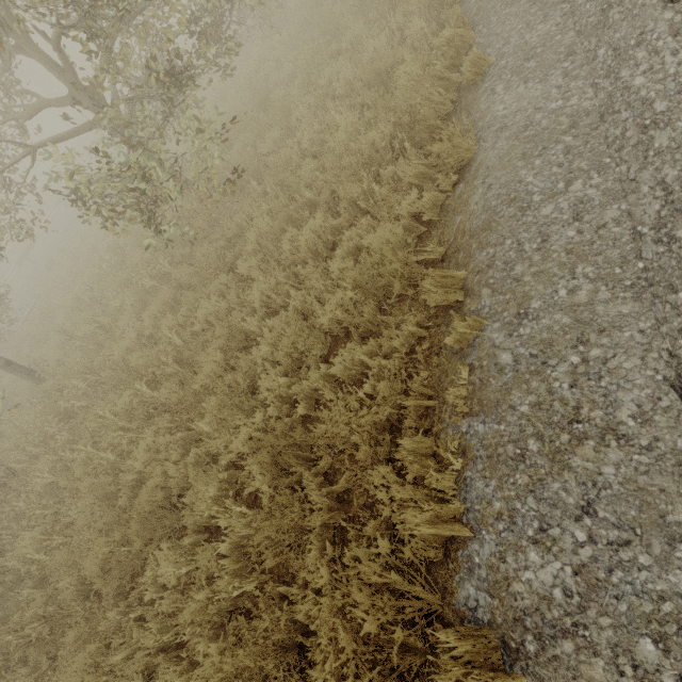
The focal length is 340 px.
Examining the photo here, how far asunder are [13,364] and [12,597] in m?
5.79

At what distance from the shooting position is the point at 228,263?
6453mm

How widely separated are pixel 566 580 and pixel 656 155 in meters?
2.73

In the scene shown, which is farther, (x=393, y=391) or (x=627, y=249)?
(x=393, y=391)

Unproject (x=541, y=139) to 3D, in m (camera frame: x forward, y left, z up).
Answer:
(3.02, -1.78, 1.79)

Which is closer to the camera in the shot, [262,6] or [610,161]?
[610,161]

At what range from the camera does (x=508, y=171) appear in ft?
10.2

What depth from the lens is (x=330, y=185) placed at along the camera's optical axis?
5461 mm

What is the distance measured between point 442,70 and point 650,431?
4715 millimetres

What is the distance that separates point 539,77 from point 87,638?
25.7 feet

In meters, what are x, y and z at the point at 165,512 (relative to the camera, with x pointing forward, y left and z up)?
(4.28, 2.20, -2.15)

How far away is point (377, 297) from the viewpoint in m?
3.99

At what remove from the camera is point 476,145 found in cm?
358

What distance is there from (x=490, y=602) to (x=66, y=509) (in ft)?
22.5

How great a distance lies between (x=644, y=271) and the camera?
2137 mm

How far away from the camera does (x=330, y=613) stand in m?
2.37

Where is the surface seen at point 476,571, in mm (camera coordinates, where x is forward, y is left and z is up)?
(2115, -843, -1431)

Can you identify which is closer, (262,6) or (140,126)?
(140,126)

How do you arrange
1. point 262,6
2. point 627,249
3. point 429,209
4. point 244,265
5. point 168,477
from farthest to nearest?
1. point 262,6
2. point 244,265
3. point 168,477
4. point 429,209
5. point 627,249

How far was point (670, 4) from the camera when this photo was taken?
8.79 feet

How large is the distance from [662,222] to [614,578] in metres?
2.08

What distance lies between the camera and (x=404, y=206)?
13.1 feet

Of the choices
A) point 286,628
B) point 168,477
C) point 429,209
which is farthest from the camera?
point 168,477
